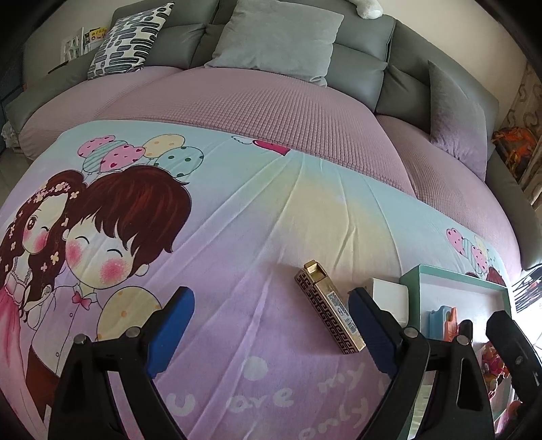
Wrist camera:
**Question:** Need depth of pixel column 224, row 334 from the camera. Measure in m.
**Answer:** Around 0.133 meters.

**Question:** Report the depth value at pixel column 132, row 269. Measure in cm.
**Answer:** About 14.2 centimeters from the camera.

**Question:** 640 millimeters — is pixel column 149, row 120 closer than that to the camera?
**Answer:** Yes

